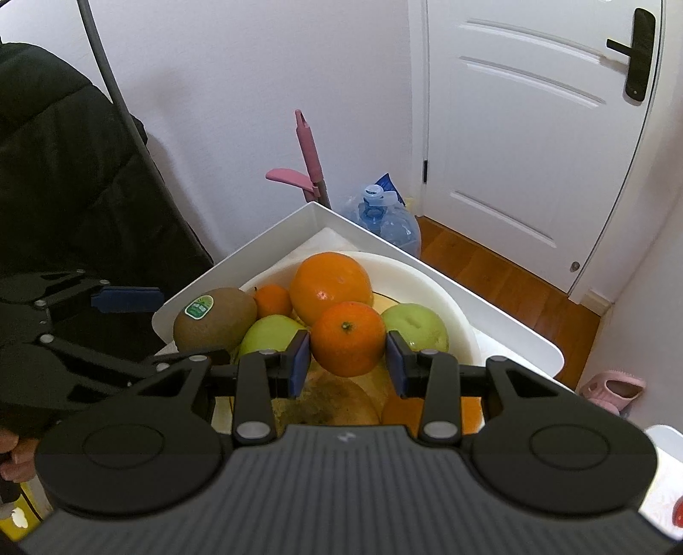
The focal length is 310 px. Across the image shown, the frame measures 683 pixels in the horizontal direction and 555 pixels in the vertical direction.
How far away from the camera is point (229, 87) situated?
0.609 m

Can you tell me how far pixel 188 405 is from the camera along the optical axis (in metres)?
0.062

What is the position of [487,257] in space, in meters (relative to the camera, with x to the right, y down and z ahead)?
(0.606, -0.016, 1.268)

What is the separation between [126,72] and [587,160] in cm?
121.5

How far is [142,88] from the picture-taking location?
0.465 m

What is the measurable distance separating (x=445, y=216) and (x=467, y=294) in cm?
121.9

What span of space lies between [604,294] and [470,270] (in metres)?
0.589

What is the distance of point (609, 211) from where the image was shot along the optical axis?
76.5 centimetres

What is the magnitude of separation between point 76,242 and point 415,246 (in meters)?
0.816

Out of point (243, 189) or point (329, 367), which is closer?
point (329, 367)

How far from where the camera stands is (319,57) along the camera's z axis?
73.1cm

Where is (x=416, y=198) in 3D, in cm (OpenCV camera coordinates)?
(32.5, -28.5, 140.7)

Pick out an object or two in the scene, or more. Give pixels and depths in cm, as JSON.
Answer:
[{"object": "glossy round mandarin", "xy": [348, 337], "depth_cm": 12.9}]

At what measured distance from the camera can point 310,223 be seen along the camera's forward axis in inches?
12.54

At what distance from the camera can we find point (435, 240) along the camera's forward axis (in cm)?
137.1

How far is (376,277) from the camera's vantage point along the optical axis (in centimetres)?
26.2

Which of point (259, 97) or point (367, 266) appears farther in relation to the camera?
point (259, 97)

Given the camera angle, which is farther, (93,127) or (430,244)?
(430,244)
